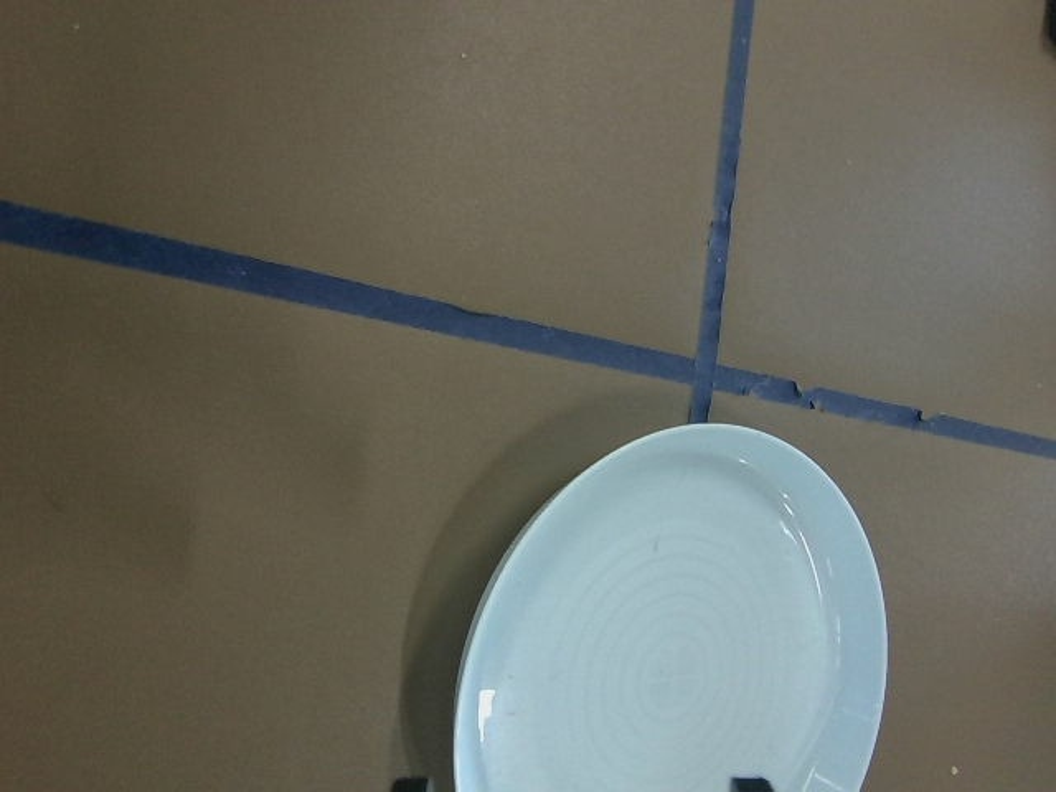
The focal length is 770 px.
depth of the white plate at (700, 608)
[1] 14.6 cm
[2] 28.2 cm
2
